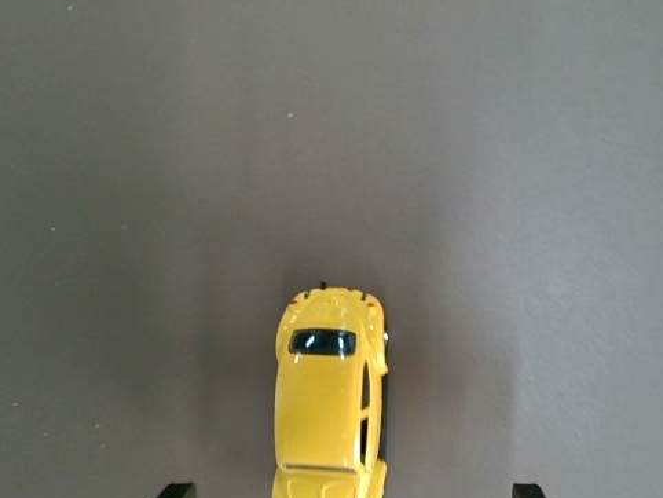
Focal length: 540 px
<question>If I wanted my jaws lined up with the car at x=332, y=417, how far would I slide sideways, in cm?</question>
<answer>I'd say 1.1 cm left.</answer>
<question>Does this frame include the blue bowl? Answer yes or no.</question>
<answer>no</answer>
